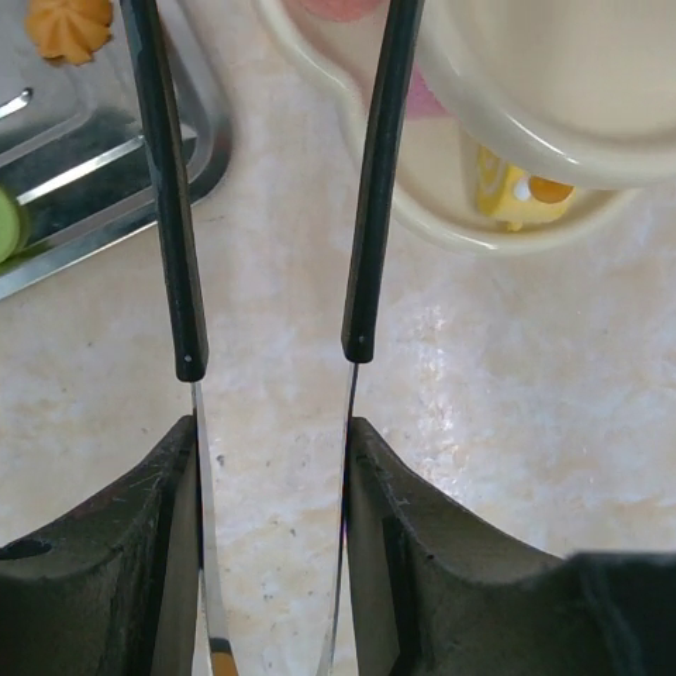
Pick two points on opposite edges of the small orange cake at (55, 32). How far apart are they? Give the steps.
True span ≈ 4.0 cm
Edge pixels: (27, 32), (109, 32)
Span in the image = 109 − 27 = 82 px
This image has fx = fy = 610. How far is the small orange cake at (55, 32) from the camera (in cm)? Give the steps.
Depth = focal length × true span ÷ span in the image = 610 × 4.0 ÷ 82 = 29.8 cm
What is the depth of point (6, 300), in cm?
32.3
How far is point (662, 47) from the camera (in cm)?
18.0
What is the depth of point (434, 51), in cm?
17.2
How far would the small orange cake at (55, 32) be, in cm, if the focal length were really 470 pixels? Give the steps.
Depth = focal length × true span ÷ span in the image = 470 × 4.0 ÷ 82 = 22.9 cm
